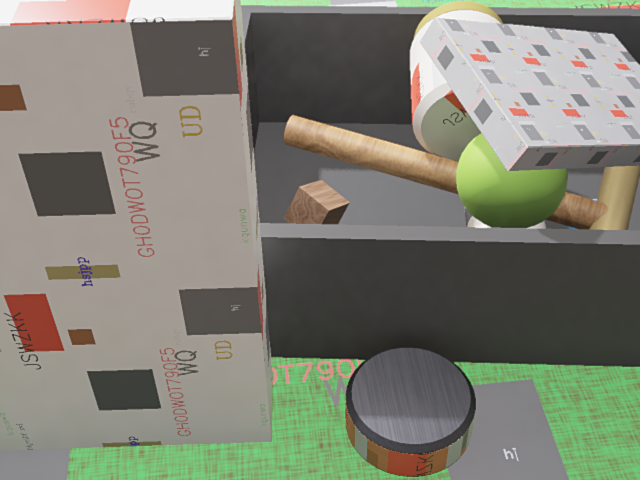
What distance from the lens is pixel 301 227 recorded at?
0.56 meters

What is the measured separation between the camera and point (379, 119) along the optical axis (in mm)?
840

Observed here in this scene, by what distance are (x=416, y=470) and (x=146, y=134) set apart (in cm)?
28.2

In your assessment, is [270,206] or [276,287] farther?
[270,206]

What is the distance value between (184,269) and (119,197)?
0.06 metres

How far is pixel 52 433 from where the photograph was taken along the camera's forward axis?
57.3 cm

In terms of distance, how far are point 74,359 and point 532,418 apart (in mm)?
304

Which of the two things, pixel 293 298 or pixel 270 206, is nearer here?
pixel 293 298

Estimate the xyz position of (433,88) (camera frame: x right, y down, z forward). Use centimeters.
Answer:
(8.3, -11.1, 64.6)

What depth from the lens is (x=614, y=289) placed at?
57.5 centimetres

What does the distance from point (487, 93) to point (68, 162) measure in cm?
27.5

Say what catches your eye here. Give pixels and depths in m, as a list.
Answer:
- box [542, 92]: 0.594 m

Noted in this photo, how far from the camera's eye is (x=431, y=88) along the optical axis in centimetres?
64.8

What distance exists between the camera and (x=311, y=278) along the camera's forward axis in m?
0.58

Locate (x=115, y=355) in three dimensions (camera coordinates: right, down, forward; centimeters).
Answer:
(-12.1, 6.8, 52.1)

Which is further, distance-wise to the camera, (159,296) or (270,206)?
(270,206)

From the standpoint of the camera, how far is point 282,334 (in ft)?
2.04

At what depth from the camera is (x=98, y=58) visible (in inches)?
15.10
